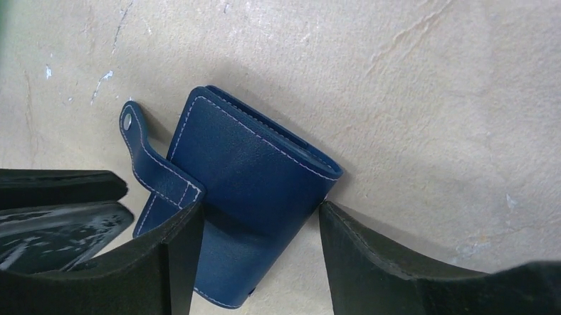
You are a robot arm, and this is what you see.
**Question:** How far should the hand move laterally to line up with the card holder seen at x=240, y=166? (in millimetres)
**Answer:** 9 mm to the left.

